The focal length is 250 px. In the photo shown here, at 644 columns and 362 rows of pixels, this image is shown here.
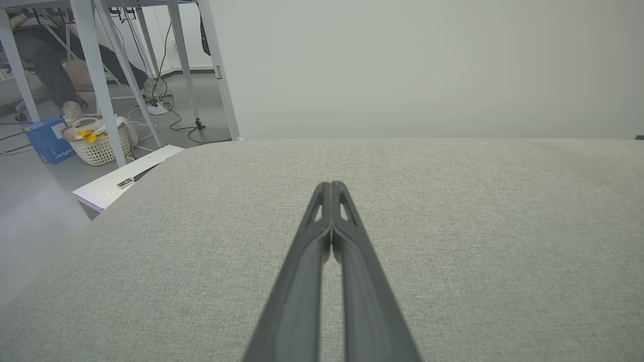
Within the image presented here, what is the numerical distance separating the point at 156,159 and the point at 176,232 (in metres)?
0.667

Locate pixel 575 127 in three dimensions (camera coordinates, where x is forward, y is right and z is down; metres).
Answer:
(0.598, 0.644, -0.120)

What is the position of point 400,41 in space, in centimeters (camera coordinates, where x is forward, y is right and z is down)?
(49.5, 15.9, -26.9)

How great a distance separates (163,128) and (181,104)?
43.5 cm

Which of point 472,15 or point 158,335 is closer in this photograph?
point 158,335

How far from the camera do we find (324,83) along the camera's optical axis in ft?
1.845

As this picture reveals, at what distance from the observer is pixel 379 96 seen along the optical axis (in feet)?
1.843

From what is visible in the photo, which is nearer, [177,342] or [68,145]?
[177,342]

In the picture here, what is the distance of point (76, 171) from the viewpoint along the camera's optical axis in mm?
1085

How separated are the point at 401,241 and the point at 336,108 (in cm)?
42.0

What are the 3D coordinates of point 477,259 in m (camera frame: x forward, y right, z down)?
(0.215, 0.137, 0.076)

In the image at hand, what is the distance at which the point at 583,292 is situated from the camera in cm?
19.1

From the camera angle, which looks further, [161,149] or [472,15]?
[161,149]

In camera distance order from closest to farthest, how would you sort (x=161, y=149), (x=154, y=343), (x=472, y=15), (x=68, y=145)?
(x=154, y=343)
(x=472, y=15)
(x=161, y=149)
(x=68, y=145)

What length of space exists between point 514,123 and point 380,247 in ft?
1.910

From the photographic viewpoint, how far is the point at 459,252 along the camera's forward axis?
0.223 meters

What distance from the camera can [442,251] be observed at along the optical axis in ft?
0.740

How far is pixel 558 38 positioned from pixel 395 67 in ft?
1.119

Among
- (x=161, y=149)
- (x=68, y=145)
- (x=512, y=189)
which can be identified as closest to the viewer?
(x=512, y=189)

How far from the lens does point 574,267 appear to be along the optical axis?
0.206 meters

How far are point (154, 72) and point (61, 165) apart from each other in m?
1.327

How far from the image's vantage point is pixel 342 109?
591 mm

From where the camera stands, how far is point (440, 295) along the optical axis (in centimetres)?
19.1
